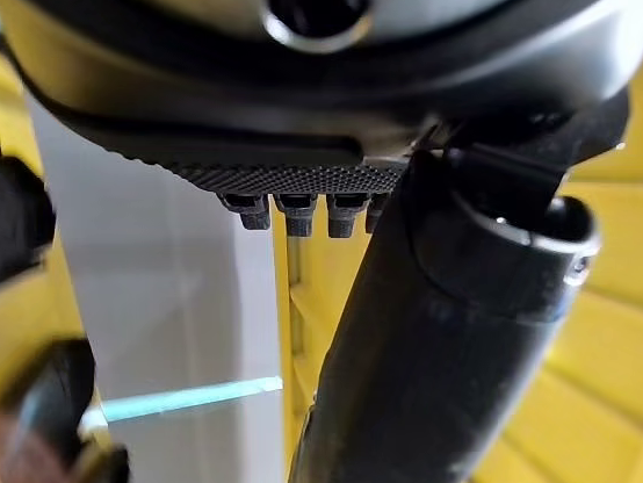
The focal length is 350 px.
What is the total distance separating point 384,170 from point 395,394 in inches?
1.78

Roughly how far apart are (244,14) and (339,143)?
0.02m

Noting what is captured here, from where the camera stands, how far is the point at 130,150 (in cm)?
6.7

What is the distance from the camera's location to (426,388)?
0.06m

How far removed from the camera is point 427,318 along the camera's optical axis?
0.06m

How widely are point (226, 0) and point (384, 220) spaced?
3.9 centimetres

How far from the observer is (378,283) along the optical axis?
0.205 ft

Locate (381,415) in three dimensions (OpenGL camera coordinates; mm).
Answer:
(12, -34, -68)

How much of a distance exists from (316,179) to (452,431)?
0.06m

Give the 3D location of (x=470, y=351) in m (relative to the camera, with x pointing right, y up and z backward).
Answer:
(0.025, -0.019, -0.059)

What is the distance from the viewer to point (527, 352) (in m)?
0.06

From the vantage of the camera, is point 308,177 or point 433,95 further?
point 308,177

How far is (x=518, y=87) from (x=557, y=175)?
0.56 inches

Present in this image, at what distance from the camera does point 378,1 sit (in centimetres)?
4.2

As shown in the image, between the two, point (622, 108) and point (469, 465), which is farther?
point (469, 465)

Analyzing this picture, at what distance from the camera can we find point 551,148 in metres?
0.05

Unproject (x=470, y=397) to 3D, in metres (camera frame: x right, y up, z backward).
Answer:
(0.027, -0.028, -0.062)

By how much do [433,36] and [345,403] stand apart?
6.5cm

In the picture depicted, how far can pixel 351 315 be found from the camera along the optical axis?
6.9 cm

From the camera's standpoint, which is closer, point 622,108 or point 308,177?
point 622,108

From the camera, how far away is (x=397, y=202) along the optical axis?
0.201ft
